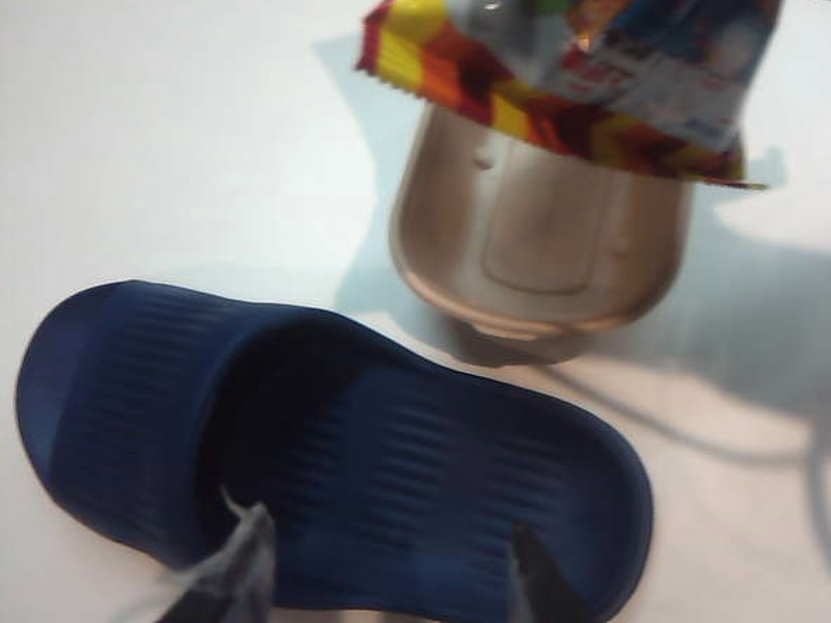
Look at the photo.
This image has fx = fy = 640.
Cam-frame fingertip up/down to face the plastic packet seen at (608, 58) ... up
distance, fingertips to the dark blue ribbed rubber slipper seen at (396, 467) (inches) ... 6.3
the plastic packet seen at (608, 58) left-right relation to gripper ... right
distance camera to the plastic packet seen at (608, 58) (inches) ... 5.8
